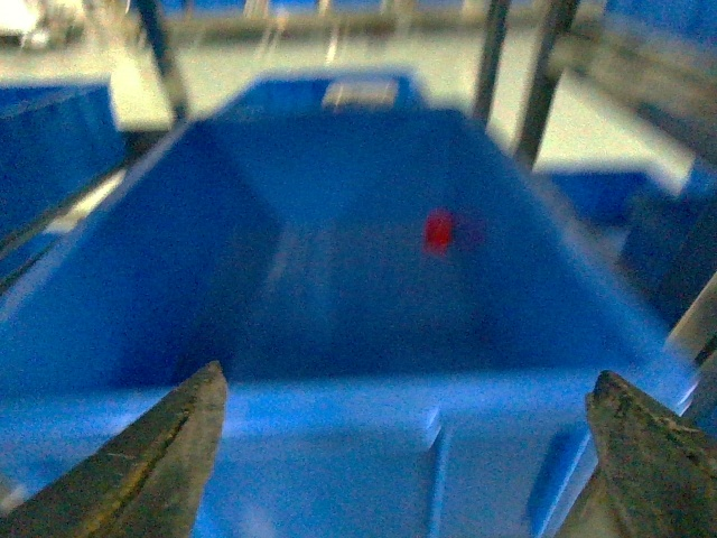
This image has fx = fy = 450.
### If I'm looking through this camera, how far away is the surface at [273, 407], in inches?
7

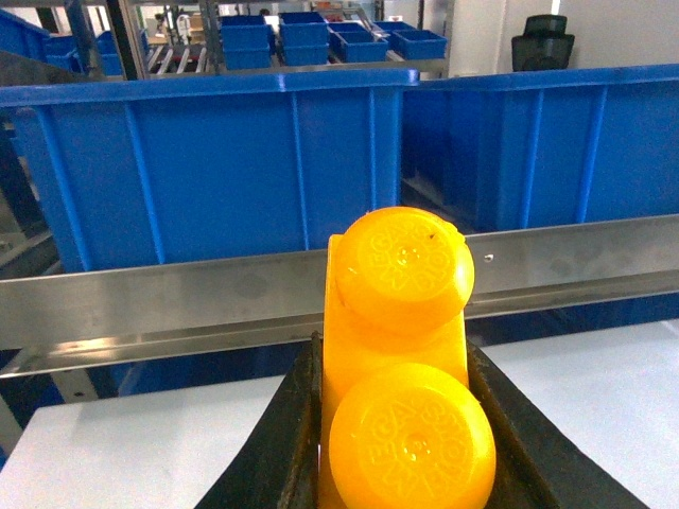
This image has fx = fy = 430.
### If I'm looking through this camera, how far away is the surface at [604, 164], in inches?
17

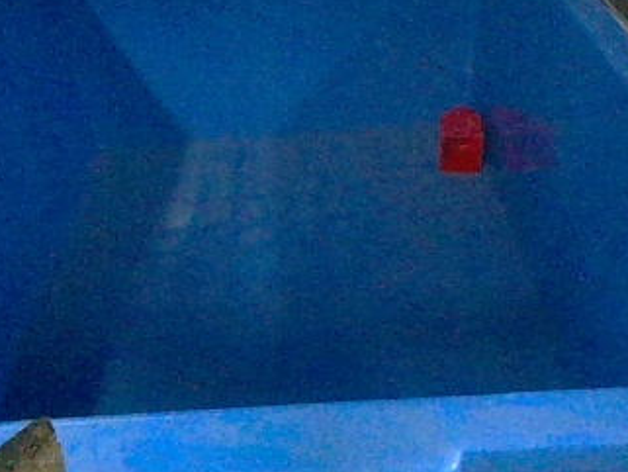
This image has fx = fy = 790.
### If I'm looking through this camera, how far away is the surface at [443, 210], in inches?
22

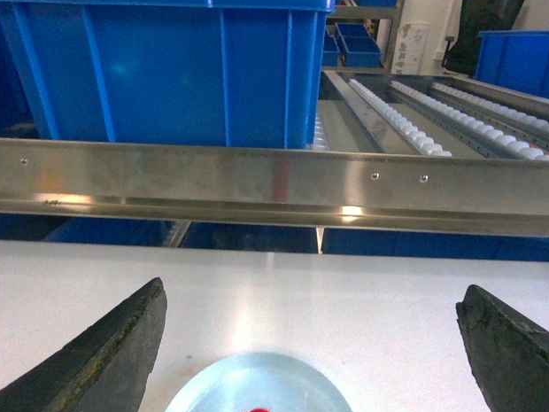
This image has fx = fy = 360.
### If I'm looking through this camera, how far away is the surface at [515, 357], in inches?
3

